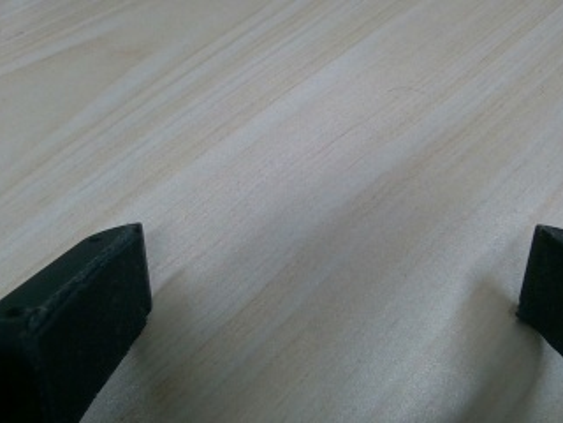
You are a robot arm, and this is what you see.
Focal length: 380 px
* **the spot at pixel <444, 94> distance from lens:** 12.8 cm
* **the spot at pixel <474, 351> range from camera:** 9.1 cm
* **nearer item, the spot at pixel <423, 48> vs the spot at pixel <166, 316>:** The spot at pixel <166, 316>
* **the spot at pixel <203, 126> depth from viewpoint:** 12.6 cm
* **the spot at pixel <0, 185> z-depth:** 11.9 cm
